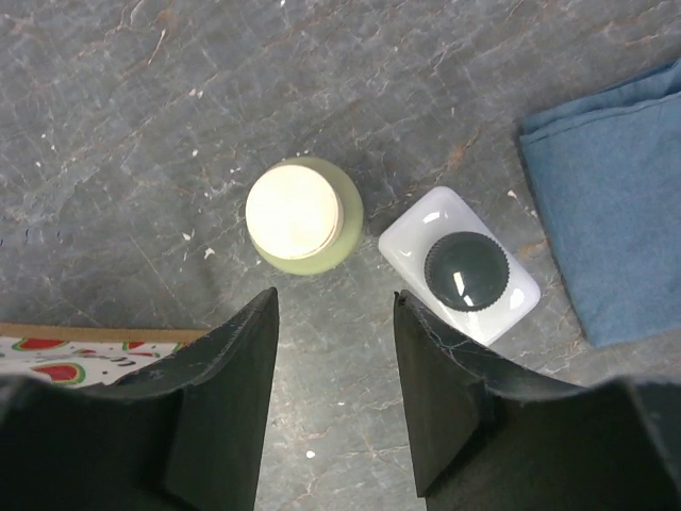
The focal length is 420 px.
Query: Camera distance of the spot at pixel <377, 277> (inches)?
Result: I'd estimate 14.2 inches.
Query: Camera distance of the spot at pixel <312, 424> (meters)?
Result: Estimated at 0.371 meters.
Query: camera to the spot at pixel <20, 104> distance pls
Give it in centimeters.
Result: Somewhere near 38.2 centimeters.
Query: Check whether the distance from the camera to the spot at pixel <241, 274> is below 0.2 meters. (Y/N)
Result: N
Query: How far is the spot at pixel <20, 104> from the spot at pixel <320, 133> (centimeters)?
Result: Around 28.3 centimeters.
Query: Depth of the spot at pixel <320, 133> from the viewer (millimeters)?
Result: Estimated at 360 millimeters.
